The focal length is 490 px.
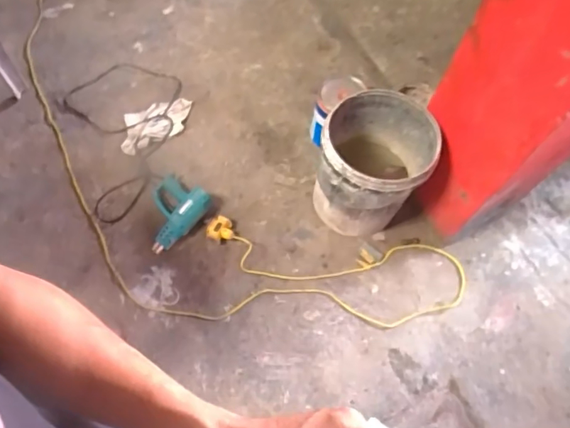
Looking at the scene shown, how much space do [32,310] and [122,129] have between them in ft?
4.58

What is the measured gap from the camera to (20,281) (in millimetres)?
380

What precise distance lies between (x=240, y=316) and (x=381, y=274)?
455 millimetres

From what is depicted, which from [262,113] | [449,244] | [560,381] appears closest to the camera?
[560,381]

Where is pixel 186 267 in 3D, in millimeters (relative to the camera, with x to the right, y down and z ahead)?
(-308, 167, 1493)

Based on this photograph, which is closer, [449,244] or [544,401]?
[544,401]

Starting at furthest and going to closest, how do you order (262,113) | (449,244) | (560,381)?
1. (262,113)
2. (449,244)
3. (560,381)

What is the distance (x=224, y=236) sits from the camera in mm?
1513

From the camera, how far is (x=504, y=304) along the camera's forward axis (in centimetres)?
149.0

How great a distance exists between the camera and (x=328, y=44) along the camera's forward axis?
75.85 inches

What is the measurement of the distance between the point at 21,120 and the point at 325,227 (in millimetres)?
1096

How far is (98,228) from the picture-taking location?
4.874 ft

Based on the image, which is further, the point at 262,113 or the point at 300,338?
the point at 262,113

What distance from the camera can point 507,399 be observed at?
53.97 inches

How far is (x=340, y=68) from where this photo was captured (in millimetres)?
1892

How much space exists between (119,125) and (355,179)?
86.9 centimetres

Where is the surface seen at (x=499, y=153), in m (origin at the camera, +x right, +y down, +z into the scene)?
(0.491, -0.138, 1.197)

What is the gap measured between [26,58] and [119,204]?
0.68 m

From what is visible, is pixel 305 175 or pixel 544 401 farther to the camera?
pixel 305 175

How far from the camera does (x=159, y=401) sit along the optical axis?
335 mm

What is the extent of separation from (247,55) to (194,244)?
0.78 meters

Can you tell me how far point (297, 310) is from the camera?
1.43m

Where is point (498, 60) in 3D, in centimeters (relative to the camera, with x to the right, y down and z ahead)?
(46.4, -33.8, 114.6)
